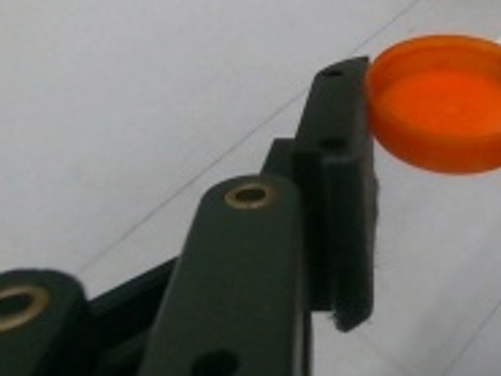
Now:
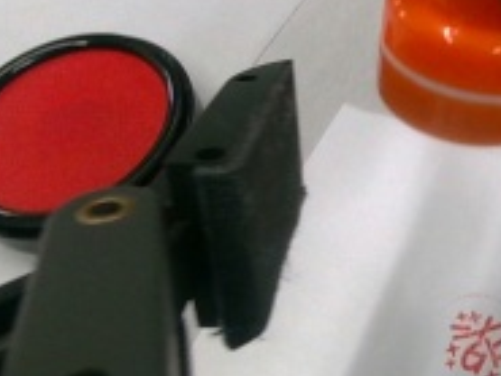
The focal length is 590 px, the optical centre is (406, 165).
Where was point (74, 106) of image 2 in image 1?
out of view
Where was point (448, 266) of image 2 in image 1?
out of view
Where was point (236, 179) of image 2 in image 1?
on the gripper
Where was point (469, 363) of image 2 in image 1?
out of view
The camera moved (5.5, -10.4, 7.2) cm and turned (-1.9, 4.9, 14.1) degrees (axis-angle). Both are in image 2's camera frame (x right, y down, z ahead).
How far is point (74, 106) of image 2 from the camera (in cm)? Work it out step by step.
In image 1: out of view, so can't triangulate
Depth by eye ≈ 16.7 cm
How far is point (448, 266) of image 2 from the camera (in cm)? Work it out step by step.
In image 1: out of view, so can't triangulate
Depth by eye ≈ 15.0 cm
